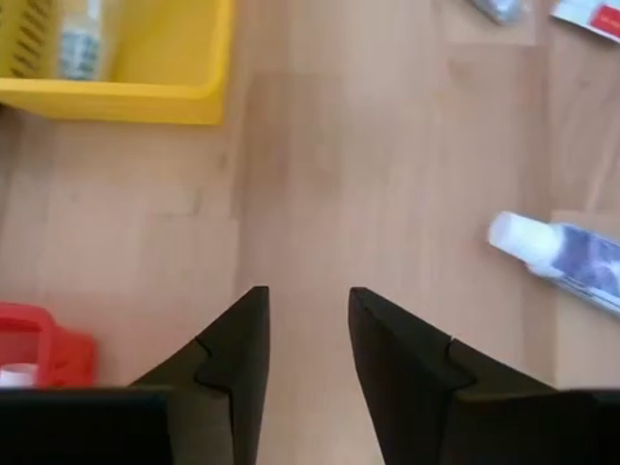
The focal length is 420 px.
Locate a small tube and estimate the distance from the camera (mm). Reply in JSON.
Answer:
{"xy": [82, 38], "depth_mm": 174}

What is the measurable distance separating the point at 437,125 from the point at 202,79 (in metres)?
0.113

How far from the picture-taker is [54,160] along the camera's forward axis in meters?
0.192

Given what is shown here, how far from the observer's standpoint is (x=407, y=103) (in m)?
0.201

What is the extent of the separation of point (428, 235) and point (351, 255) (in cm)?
3.5

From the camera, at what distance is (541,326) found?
186 mm

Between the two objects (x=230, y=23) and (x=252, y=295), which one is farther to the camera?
(x=230, y=23)

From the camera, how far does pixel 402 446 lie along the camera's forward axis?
2.96 inches

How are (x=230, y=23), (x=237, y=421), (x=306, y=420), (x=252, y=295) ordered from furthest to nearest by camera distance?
1. (x=306, y=420)
2. (x=230, y=23)
3. (x=252, y=295)
4. (x=237, y=421)

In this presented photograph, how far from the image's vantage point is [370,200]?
0.633 feet

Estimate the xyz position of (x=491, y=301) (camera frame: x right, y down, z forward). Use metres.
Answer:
(0.078, 0.030, 0.187)

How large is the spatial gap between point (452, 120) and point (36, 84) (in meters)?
0.173

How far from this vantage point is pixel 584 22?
204 mm

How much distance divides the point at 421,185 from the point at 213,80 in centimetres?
10.4

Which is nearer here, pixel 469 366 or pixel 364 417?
pixel 469 366

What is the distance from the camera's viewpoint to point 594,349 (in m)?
0.185

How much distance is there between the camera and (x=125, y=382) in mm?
176

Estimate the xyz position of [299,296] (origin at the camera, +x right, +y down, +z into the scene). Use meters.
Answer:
(-0.005, 0.028, 0.185)
